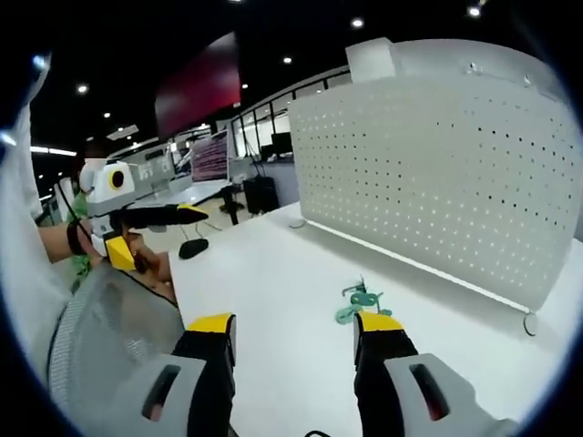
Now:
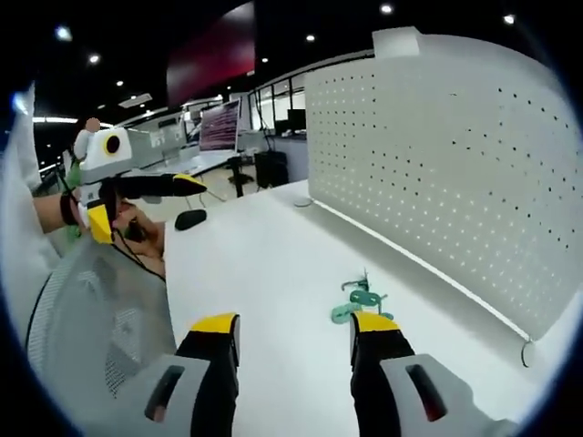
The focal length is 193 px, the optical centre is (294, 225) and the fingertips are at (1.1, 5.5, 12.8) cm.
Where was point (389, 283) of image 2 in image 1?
[384, 284]
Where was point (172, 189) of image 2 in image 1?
[176, 219]
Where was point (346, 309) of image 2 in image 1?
[348, 310]
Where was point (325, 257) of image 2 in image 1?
[323, 269]
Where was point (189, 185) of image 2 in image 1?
[192, 214]
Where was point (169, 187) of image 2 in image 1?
[173, 216]
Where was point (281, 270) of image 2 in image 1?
[284, 286]
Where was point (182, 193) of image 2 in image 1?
[187, 221]
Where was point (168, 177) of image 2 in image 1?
[171, 208]
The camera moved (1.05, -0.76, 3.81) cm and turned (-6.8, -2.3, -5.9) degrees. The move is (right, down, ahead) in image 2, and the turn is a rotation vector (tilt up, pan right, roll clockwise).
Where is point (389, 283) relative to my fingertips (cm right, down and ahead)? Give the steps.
In image 1: (384, 284)
Lens distortion: too large to triangulate
Depth by eye: about 28.4 cm
Right of the camera: about 15.8 cm
Down from the camera: about 9.8 cm
Offset = (right, down, depth) - fingertips = (15.8, 9.8, 28.4) - (1.1, 5.5, 12.8) = (14.7, 4.3, 15.6) cm
If I closed now, would that point be between the fingertips? no
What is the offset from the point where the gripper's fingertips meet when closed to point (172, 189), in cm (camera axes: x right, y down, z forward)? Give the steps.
In image 1: (176, 219)
Lens distortion: too large to triangulate
Depth by eye: about 20.3 cm
Right of the camera: about -15.3 cm
Down from the camera: about -4.4 cm
Offset = (right, down, depth) - fingertips = (-15.3, -4.4, 20.3) - (1.1, 5.5, 12.8) = (-16.4, -9.9, 7.5) cm
If I closed now, would that point be between the fingertips? no
